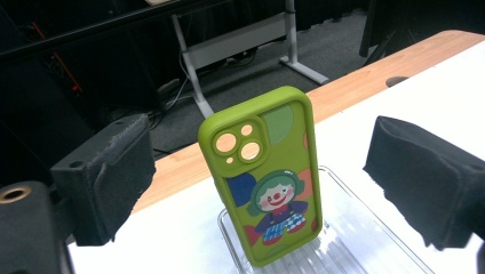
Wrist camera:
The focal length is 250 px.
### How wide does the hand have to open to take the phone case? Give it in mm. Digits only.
74

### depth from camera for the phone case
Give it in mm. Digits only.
174

